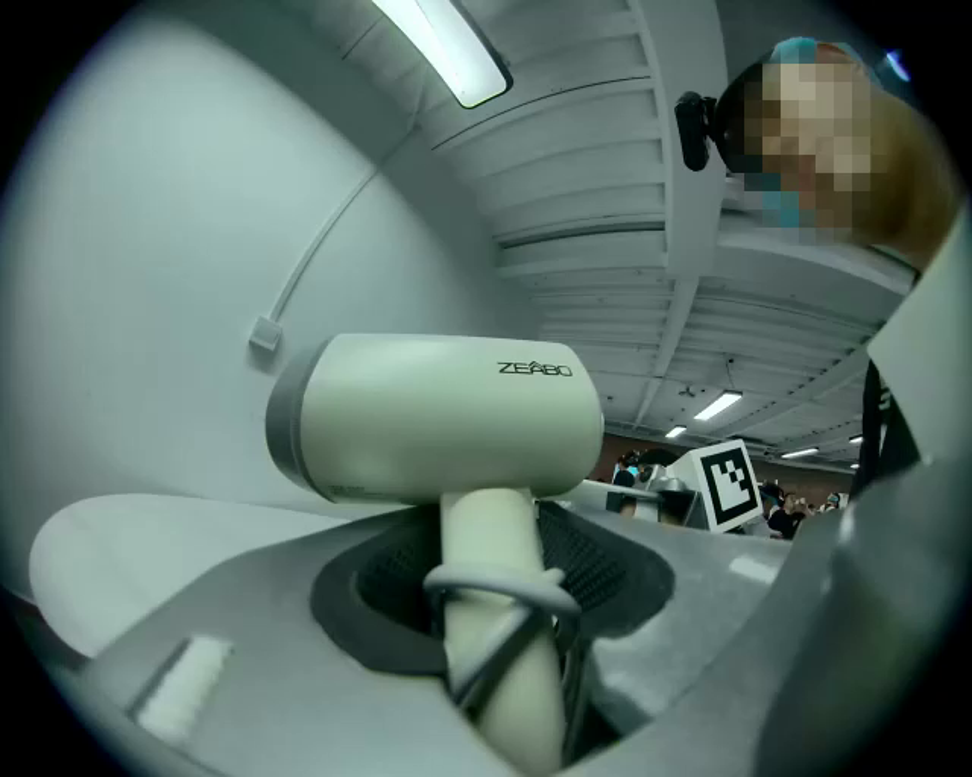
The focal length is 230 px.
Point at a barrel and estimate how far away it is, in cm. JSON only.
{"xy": [442, 419], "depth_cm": 8.5}
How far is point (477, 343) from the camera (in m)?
0.100
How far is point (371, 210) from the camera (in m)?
0.744
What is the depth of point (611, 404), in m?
3.850
